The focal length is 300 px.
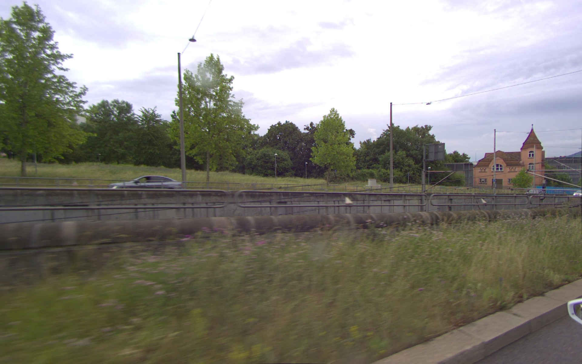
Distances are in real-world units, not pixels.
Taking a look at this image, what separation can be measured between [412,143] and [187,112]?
184 ft

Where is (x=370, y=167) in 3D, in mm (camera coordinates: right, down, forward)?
(18273, -3780, 70756)

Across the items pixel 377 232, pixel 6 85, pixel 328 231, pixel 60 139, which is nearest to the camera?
pixel 328 231

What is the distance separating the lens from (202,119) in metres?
33.6

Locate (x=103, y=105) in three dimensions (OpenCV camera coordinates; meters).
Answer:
(-32.75, -13.06, 51.49)

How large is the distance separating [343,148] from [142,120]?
39.8m

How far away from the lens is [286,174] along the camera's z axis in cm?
5181

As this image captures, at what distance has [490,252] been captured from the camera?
4781 mm

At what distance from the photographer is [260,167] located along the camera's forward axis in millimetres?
51225

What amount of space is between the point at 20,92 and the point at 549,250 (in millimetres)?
31266

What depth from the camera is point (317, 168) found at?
65.7m

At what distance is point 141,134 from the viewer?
5485 cm

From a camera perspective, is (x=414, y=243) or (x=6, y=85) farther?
(x=6, y=85)

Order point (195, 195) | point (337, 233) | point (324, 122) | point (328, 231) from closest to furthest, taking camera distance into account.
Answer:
point (328, 231) → point (337, 233) → point (195, 195) → point (324, 122)

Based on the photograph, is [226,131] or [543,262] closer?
[543,262]

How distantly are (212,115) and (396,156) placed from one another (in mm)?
47404

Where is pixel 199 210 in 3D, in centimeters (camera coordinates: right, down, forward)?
(-472, 125, 1497)

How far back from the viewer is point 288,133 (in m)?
61.3

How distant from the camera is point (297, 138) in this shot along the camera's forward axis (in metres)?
59.2

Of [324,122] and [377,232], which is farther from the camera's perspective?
[324,122]

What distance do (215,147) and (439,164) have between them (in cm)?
6296

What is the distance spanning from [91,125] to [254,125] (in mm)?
36083

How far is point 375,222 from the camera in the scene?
5.99 m
